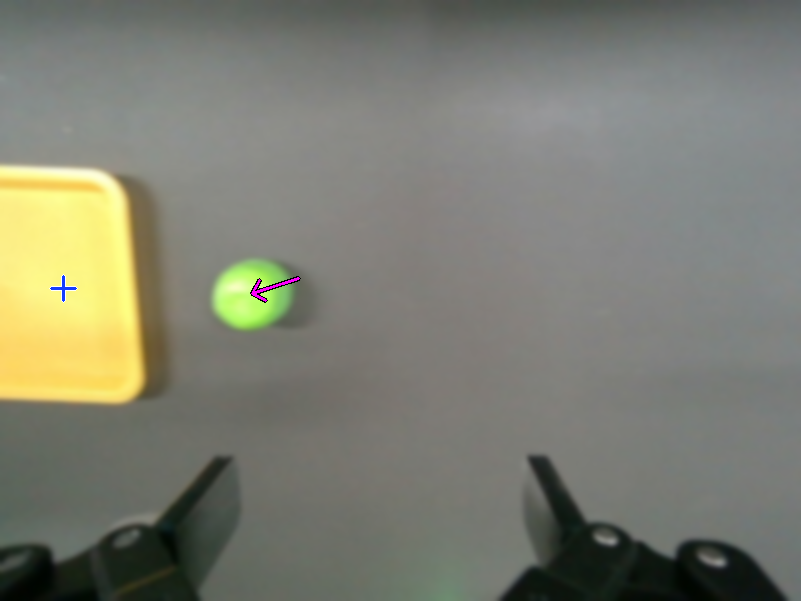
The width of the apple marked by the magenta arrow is 8.9 centimeters.
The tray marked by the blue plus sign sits 56.0 centimeters from the camera.
